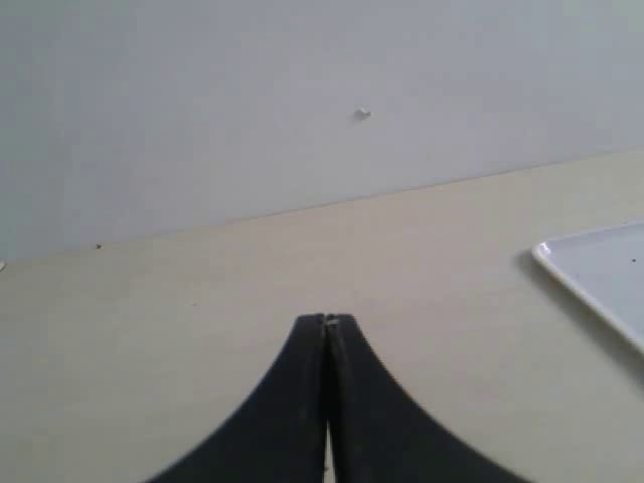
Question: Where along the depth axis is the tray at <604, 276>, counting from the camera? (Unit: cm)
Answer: 47.4

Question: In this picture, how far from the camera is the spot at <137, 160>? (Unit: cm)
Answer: 65.4

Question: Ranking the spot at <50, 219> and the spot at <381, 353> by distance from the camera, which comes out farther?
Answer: spot at <50, 219>

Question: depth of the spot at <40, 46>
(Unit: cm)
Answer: 57.7

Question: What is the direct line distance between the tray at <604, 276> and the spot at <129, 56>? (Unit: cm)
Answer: 56.7

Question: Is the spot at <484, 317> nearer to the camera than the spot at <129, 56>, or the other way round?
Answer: spot at <484, 317>

